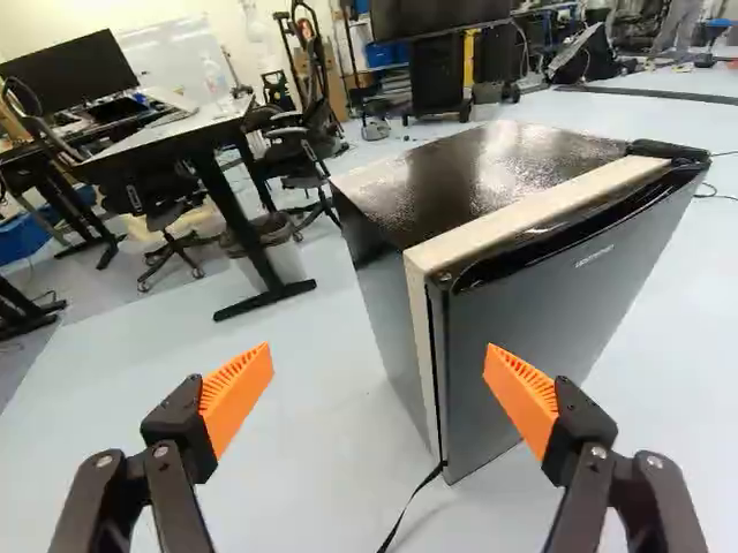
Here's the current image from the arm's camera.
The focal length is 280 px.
Can you tell how far the spot at pixel [328, 512] is from the camera? Roughly is fine.
0.8 m
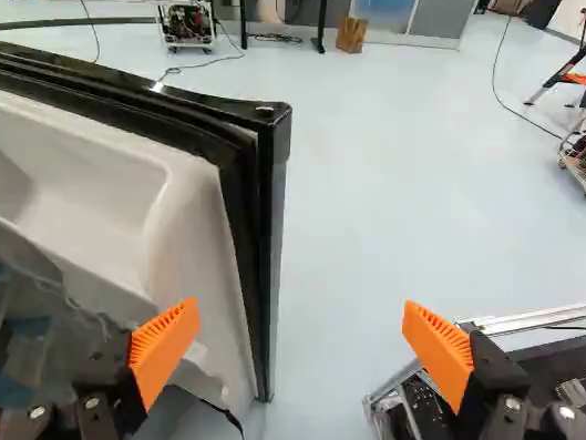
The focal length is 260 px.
Can you tell how far the spot at pixel [55, 430] is from the camera? Roughly is fine.
0.1 m
